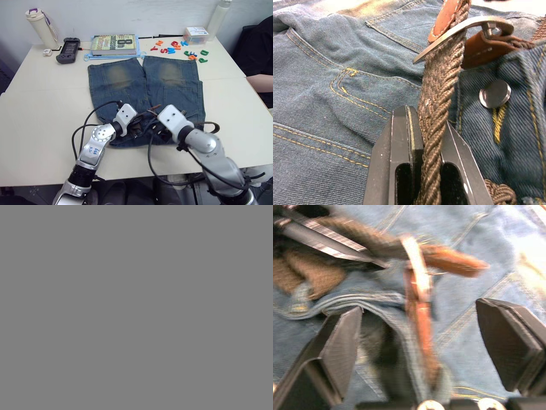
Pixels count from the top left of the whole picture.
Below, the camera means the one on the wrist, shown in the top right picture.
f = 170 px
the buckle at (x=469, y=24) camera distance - 2.6 inches
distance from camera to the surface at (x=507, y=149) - 3.1 inches
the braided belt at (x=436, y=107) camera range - 2.5 inches
